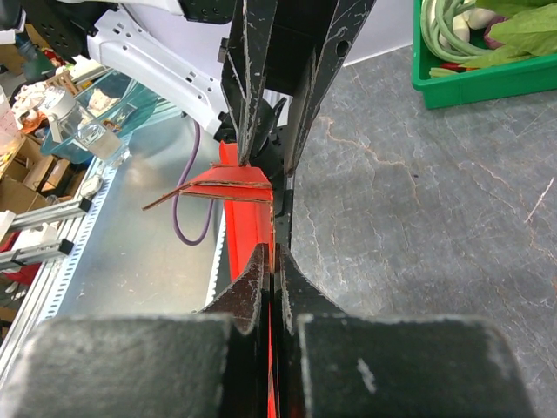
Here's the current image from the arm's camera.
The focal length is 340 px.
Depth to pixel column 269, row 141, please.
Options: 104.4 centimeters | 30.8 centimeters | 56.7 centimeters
56.7 centimeters
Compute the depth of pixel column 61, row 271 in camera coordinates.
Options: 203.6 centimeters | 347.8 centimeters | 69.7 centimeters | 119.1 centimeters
69.7 centimeters
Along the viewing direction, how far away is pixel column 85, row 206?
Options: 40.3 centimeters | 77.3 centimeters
77.3 centimeters
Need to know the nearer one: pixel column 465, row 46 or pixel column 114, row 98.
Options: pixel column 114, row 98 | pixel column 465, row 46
pixel column 465, row 46
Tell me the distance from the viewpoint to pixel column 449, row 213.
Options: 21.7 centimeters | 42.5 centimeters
42.5 centimeters
